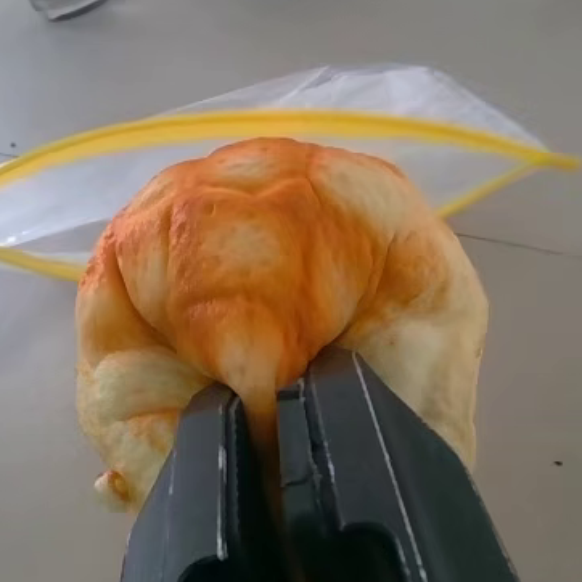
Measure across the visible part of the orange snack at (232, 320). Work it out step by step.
Real size ≈ 6.8 cm
Opposite edges: (78, 342), (480, 286)
Size in pixels = √((480 − 78)² + (342 − 286)²) = 406 px
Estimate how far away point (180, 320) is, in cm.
9.1
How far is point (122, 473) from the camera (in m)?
0.10
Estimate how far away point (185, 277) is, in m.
0.09
